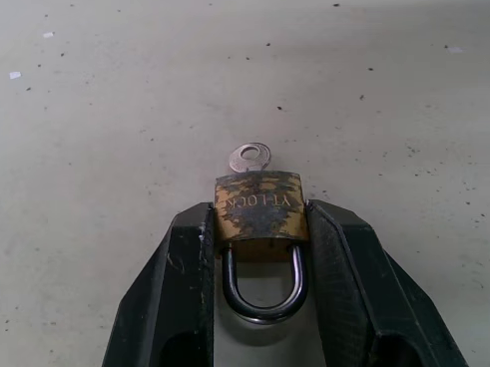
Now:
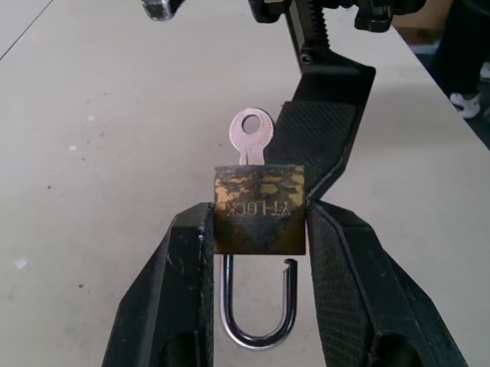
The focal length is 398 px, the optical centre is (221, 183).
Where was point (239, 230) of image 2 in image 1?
moved
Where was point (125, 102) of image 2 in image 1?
[94, 14]
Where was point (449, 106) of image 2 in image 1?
out of view
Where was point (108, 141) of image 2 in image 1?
[64, 64]
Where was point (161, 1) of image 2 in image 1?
moved
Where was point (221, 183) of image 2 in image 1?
moved
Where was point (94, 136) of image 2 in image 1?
[43, 58]
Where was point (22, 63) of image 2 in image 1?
out of view
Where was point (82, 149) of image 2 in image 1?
[21, 77]
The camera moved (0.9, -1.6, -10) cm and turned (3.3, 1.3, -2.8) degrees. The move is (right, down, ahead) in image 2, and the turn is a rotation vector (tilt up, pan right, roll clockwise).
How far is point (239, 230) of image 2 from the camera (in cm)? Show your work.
In image 1: it moved, so can't triangulate
Estimated depth: about 9.8 cm
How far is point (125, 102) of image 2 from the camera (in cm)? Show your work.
In image 1: (94, 14)
Lens distortion: small
Without the rotation = (94, 14) rotated by (-3.3, -1.3, 2.8) degrees = (95, 33)
Disparity in y = 33 - 102 = -69 px
Pixels from centre = 33 - 183 = -150 px
Depth = (focal length * move down - pixels from centre * move ahead) / disparity = (398 * (-1.6) - (-150) * (-10)) / (-69) = (-636.8 - 1500) / (-69) = -2136.8 / (-69) = 31.0 cm
